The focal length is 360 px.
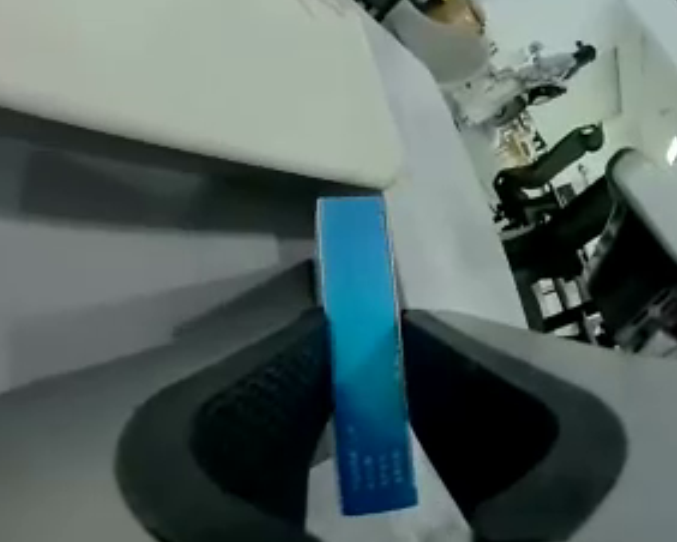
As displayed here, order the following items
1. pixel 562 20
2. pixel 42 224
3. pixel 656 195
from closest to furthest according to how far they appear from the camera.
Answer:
1. pixel 42 224
2. pixel 656 195
3. pixel 562 20

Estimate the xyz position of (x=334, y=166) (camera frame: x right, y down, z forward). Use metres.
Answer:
(-0.002, -0.047, 0.163)

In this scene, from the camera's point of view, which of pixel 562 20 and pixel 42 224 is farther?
pixel 562 20

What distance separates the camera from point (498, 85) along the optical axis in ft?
10.42

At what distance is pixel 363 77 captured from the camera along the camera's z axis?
204 mm

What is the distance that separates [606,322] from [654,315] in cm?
3.6

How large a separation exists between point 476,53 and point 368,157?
44.36 inches

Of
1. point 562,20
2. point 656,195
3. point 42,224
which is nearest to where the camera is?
point 42,224

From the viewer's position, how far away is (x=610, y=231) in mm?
216

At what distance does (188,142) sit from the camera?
11.1 cm

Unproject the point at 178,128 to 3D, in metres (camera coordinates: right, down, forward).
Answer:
(-0.053, -0.043, 0.107)

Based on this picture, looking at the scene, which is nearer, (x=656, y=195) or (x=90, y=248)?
(x=90, y=248)

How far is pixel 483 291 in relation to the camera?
1.456 ft

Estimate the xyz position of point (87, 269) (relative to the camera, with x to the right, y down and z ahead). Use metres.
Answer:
(-0.099, 0.005, 0.134)

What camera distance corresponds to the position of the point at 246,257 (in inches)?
7.68

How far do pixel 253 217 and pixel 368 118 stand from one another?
8.8 cm

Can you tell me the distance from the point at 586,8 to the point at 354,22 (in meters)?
4.59

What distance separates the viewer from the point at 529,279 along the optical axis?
3.841 feet

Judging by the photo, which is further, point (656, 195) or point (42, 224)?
point (656, 195)

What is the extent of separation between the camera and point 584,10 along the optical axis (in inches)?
110.20

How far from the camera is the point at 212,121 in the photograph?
0.12 metres

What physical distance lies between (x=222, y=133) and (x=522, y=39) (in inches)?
178.52

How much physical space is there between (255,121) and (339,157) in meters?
0.05
